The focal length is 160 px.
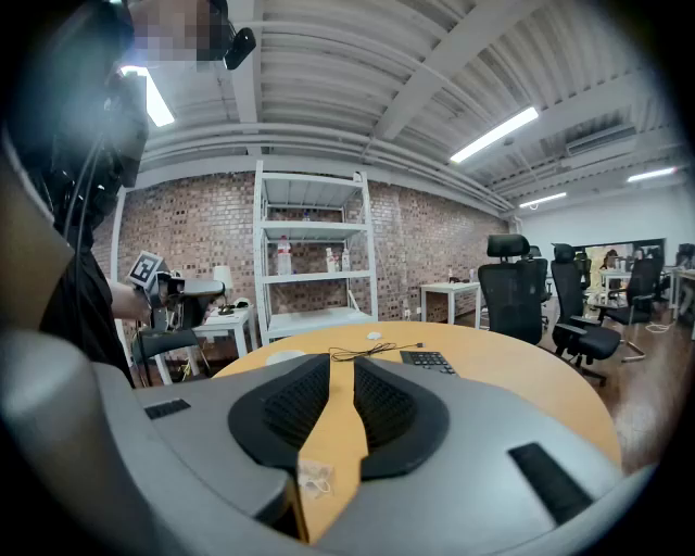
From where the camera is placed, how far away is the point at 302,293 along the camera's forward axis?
178.0 cm

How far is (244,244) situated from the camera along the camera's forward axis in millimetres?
1573

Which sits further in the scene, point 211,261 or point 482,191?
point 482,191

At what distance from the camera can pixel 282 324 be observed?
4.259 ft

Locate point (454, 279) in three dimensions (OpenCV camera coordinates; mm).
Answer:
(1656, 53, 2237)

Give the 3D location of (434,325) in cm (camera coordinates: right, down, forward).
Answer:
(41.3, 22.8, 69.0)

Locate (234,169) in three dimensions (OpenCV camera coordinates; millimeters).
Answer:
(-1300, -1237, 1489)

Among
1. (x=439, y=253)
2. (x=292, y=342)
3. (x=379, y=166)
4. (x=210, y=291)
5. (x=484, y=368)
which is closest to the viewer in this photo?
(x=210, y=291)

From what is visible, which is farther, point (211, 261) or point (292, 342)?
point (211, 261)

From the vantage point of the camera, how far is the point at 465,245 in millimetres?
2656

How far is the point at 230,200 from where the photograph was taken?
1.501 meters

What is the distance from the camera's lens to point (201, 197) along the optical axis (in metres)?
1.385

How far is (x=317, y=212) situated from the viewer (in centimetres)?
182.3

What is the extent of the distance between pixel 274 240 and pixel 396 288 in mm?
1635

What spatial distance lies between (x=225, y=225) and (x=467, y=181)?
3.601 meters

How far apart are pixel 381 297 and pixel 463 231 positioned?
6.990 ft

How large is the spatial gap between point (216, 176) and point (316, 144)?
121.9cm

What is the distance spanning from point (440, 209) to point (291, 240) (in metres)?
2.446

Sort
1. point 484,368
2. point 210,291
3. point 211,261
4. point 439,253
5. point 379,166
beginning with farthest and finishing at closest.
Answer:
point 439,253 → point 379,166 → point 211,261 → point 484,368 → point 210,291

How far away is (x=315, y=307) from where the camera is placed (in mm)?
1821

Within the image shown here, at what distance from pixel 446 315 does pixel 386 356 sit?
2.564m

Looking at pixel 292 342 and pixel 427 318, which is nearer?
pixel 292 342

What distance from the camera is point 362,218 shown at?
2003mm
